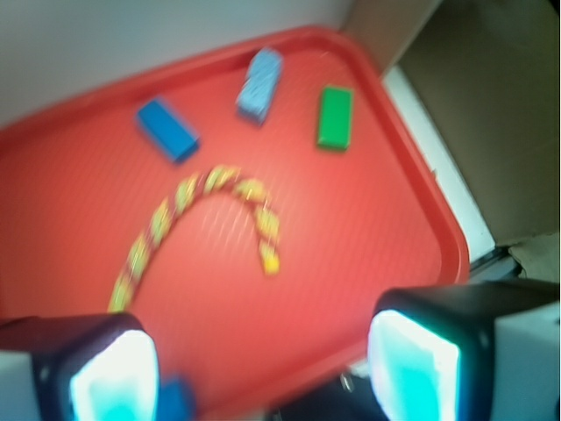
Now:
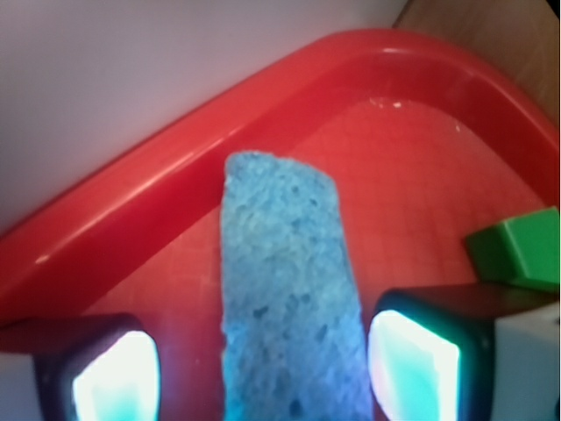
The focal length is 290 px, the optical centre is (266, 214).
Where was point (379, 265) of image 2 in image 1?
[290, 92]
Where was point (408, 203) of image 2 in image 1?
[308, 82]
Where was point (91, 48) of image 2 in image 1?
[238, 19]
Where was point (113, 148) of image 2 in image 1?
[234, 42]
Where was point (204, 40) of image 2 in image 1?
[262, 22]
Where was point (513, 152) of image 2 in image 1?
[357, 79]
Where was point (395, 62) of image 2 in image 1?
[323, 40]
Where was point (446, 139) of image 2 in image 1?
[334, 69]
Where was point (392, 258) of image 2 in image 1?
[294, 92]
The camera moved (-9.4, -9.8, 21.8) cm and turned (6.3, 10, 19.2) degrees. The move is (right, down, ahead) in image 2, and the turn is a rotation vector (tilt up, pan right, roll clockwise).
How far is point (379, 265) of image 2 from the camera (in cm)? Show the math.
In image 1: (290, 92)
Lens distortion: small
With the camera's turn undone = (290, 92) rotated by (-6.3, -10, -19.2) degrees = (205, 134)
Shift in x = 205 - 379 = -174 px
Pixels from centre = 205 - 266 = -61 px
Depth = (focal length · move right - pixels from centre · move ahead) / shift = (290 · (-9.4) - (-61) · 21.8) / (-174) = (-2726 - (-1329.8)) / (-174) = -1396.2 / (-174) = 8.0 cm
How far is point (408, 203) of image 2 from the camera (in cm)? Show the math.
In image 1: (308, 82)
Lens distortion: small
With the camera's turn undone = (308, 82) rotated by (-6.3, -10, -19.2) degrees = (219, 120)
Shift in x = 219 - 408 = -189 px
Pixels from centre = 219 - 266 = -47 px
Depth = (focal length · move right - pixels from centre · move ahead) / shift = (290 · (-9.4) - (-47) · 21.8) / (-189) = (-2726 - (-1024.6)) / (-189) = -1701.4 / (-189) = 9.0 cm
